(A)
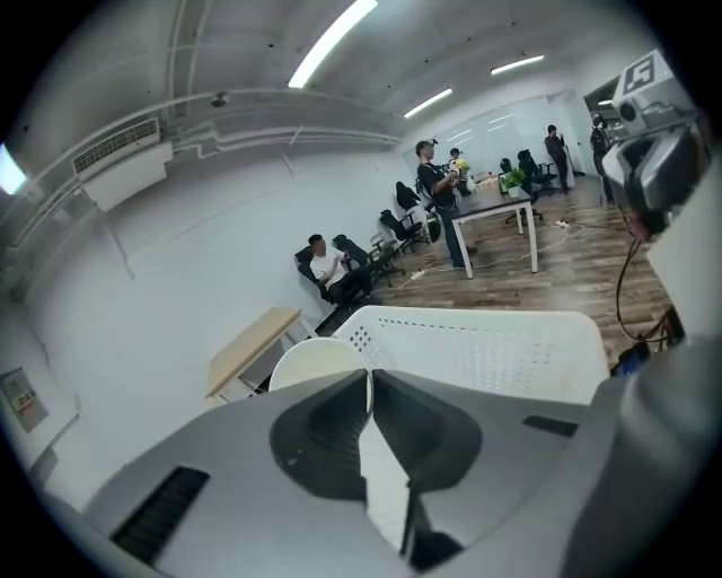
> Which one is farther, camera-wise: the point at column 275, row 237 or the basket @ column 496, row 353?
point at column 275, row 237
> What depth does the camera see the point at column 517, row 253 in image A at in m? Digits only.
1.67
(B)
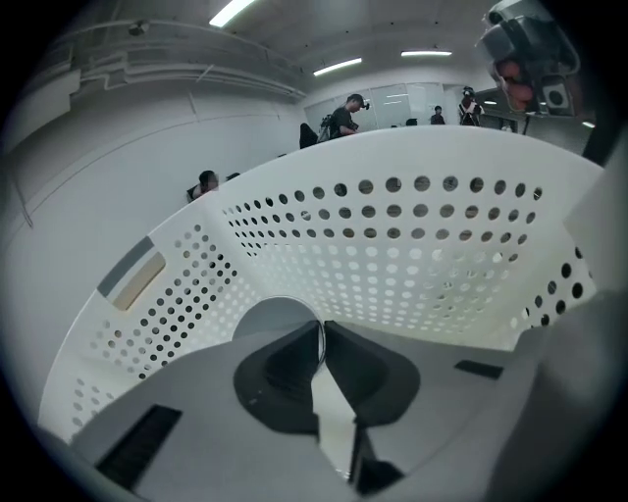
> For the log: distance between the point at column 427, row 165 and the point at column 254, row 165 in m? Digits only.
3.33
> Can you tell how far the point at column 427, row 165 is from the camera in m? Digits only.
0.06
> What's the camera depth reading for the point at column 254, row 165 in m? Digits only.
2.63
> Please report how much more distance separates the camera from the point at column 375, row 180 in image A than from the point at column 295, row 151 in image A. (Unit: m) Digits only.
1.31
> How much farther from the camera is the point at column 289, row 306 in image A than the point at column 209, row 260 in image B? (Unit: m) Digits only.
2.09
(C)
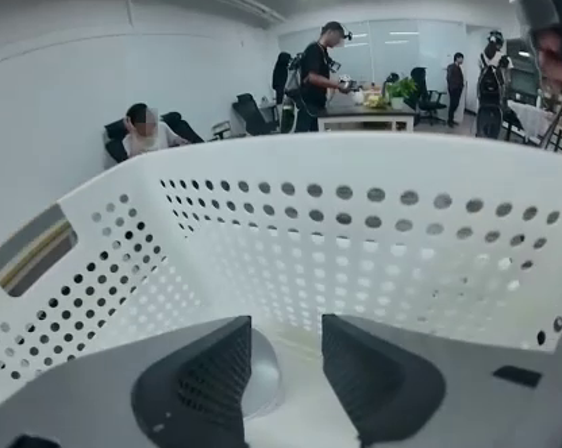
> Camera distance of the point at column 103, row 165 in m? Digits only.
1.61
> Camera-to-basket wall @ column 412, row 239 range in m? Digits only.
0.10
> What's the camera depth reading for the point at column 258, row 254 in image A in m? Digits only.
2.02
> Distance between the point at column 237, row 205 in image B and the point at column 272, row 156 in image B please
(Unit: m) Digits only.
3.73
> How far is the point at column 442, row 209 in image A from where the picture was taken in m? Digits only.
1.78
